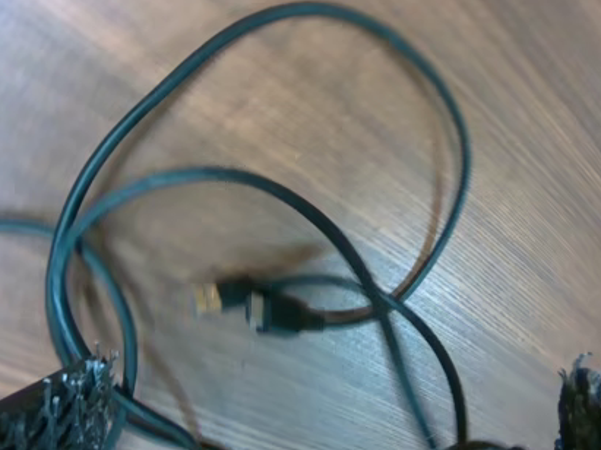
### Is the spot at [375, 396] in excess of 0.4 m from the lens?
no

### does the camera sit more than 0.4 m from the spot at [582, 123]
no

### Please report the distance between the lens and the spot at [214, 168].
approx. 0.233 m

### Camera-to-spot at [303, 142] range?
approx. 0.246 m

### what depth is the spot at [234, 238] at
approx. 0.245 m

### What's the depth to the spot at [233, 148]?
approx. 0.233 m

### distance from the spot at [375, 396] to the spot at [582, 123]?
approx. 0.237 m

